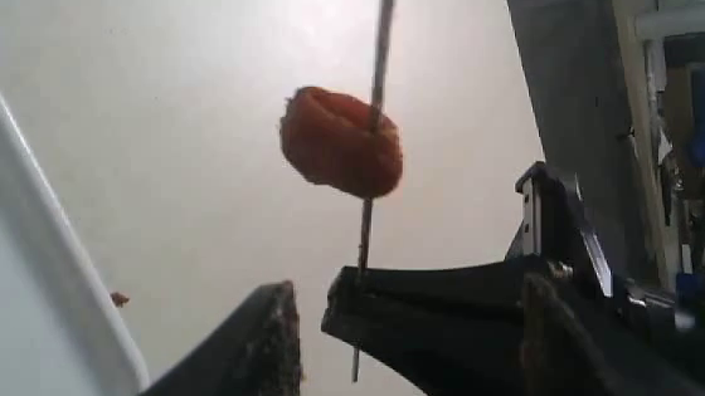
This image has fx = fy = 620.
For the fingertips to be even with the tray near column 71, row 360, the arm must advance 13.3 centimeters.
The sideways and vertical offset from the gripper's axis to the tray near column 71, row 360 is 15.1 centimeters to the left and 11.3 centimeters down.
